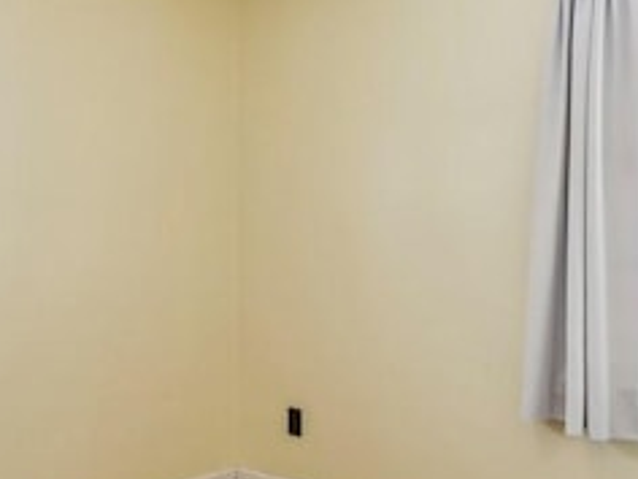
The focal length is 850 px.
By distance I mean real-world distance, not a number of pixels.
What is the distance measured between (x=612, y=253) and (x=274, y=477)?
1874mm

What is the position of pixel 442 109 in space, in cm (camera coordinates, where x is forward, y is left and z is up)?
(335, -47, 50)

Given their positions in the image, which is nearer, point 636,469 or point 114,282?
point 636,469

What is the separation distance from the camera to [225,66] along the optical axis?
3.97m

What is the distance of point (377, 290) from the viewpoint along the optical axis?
3.56 meters

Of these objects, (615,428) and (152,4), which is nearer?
(615,428)

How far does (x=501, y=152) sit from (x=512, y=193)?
6.1 inches

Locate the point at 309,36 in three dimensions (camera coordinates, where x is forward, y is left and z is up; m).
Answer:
(3.74, 0.05, 0.89)

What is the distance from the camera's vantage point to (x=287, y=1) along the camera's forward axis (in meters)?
3.82

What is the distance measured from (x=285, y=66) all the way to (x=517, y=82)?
1120mm

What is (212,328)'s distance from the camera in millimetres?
3946

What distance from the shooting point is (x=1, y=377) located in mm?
3062

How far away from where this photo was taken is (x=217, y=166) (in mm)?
3939

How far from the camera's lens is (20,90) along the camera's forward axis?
3.09m

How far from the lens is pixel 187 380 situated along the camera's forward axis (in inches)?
151

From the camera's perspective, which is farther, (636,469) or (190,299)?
(190,299)

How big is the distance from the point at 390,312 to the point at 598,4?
140 cm

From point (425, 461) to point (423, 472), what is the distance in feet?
0.15

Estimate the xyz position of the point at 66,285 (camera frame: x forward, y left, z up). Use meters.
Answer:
(3.29, 1.00, -0.18)

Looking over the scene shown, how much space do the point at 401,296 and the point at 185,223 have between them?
40.3 inches

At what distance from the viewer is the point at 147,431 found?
364cm
